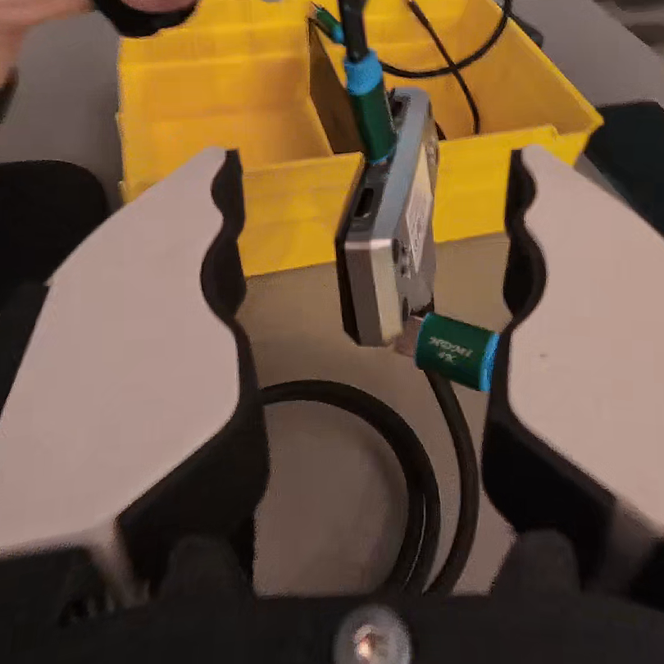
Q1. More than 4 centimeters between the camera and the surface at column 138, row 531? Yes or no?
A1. yes

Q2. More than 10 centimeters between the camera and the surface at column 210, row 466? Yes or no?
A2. no

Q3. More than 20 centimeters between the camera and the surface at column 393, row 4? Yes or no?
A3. yes

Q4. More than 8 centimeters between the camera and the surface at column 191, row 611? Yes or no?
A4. no

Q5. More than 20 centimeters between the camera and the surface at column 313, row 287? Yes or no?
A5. yes

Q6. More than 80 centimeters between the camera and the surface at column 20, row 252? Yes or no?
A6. no

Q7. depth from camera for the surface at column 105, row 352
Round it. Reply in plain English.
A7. The surface at column 105, row 352 has a depth from the camera of 9 centimeters.

